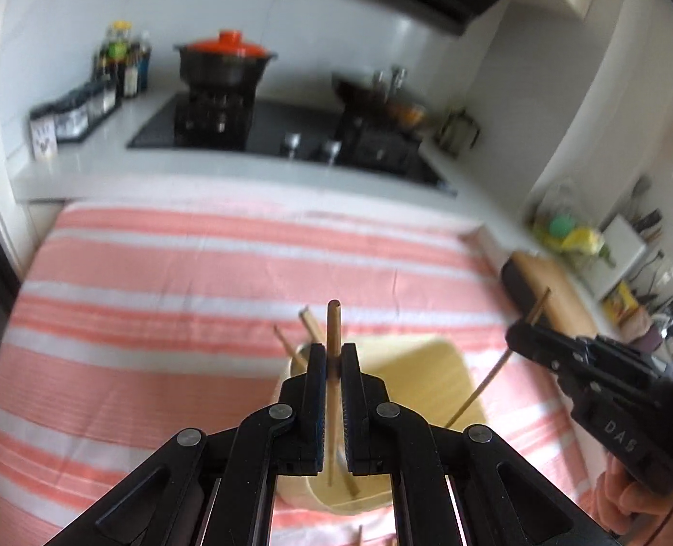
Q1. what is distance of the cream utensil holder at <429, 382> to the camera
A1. 25.9 centimetres.

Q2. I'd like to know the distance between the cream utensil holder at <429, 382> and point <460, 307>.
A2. 25.9 centimetres.

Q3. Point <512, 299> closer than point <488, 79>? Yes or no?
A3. Yes.

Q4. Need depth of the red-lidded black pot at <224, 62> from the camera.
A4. 46.2 centimetres.

